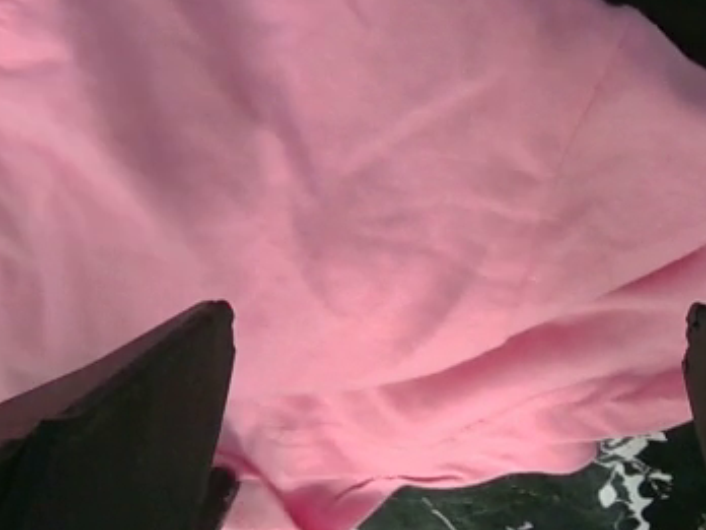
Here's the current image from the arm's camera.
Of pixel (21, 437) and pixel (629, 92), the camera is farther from pixel (629, 92).
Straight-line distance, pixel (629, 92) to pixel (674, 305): 6.4 centimetres.
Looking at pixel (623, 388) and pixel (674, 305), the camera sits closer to pixel (674, 305).
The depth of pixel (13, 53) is 16.1 centimetres.
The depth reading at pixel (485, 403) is 23.3 centimetres.
